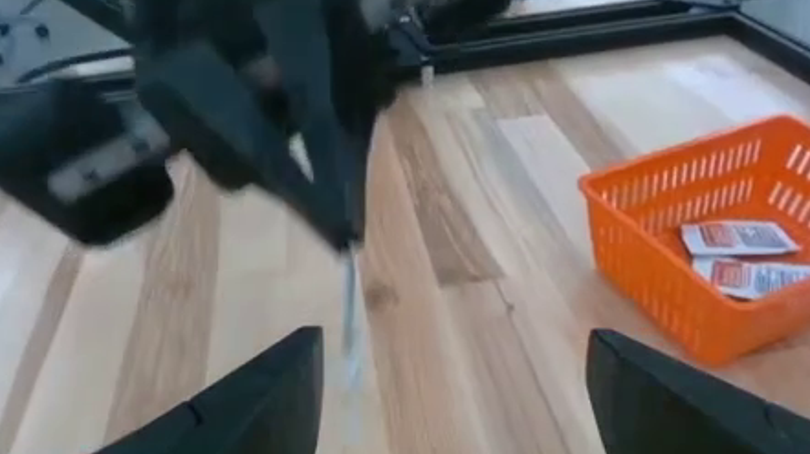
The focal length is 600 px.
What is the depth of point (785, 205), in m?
0.361
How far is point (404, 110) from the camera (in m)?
0.520
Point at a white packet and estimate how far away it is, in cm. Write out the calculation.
Pixel: (732, 237)
Endpoints: (682, 237), (788, 237)
Size in the image = 788 - 682 = 106 px
Physical size ≈ 6.3 cm
Distance = focal length · physical size / size in the image = 600 · 6.3 / 106 = 35.7 cm
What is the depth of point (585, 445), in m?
0.261
